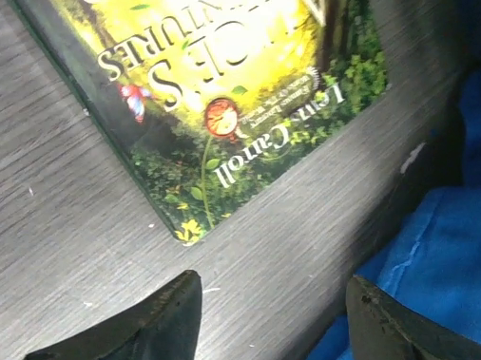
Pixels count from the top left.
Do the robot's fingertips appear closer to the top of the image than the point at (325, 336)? yes
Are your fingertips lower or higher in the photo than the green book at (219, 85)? lower
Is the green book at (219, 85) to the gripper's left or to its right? left
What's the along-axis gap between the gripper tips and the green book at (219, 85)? 8.0 cm
